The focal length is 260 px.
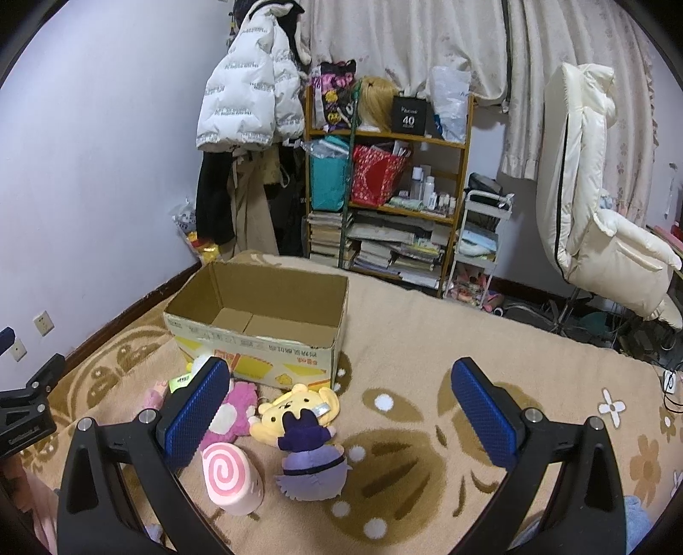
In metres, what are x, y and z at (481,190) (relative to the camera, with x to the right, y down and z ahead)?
(0.553, -0.364, 0.883)

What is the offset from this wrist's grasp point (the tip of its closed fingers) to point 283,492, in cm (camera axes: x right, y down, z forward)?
(-6.5, 19.7, 9.2)

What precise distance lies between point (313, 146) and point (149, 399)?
106.0cm

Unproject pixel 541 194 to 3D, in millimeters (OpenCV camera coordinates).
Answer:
(760, -339, 744)

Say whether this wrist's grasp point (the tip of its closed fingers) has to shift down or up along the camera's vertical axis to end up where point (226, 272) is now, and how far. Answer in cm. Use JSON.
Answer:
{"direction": "up", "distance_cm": 5.5}

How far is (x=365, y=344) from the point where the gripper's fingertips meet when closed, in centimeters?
32.1

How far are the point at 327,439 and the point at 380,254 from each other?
104.3 cm

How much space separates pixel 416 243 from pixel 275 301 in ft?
2.905

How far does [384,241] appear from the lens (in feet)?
3.963

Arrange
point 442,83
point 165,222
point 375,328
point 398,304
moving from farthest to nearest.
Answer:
point 165,222
point 442,83
point 398,304
point 375,328

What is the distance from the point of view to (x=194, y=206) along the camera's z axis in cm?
113.7

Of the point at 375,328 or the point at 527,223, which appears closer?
the point at 375,328

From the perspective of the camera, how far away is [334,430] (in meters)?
0.265

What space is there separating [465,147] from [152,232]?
144.3 centimetres

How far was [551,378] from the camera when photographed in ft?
1.161

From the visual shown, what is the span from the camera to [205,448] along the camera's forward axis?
24.5cm

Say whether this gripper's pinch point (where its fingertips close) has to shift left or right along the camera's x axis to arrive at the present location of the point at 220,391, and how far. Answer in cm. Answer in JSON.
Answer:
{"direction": "left", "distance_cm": 5.0}

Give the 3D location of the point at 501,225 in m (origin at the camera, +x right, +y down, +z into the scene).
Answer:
(0.805, -0.289, 1.124)

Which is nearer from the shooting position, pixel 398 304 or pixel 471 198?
pixel 398 304

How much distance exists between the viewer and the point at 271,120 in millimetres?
817

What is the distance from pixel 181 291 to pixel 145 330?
0.680 ft

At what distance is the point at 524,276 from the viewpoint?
48.66 inches

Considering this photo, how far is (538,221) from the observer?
29.95 inches

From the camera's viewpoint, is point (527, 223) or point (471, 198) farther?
point (527, 223)

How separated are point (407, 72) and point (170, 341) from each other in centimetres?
133.5

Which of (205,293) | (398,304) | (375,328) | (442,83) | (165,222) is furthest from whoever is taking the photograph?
(165,222)

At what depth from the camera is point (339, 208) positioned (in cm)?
114.4
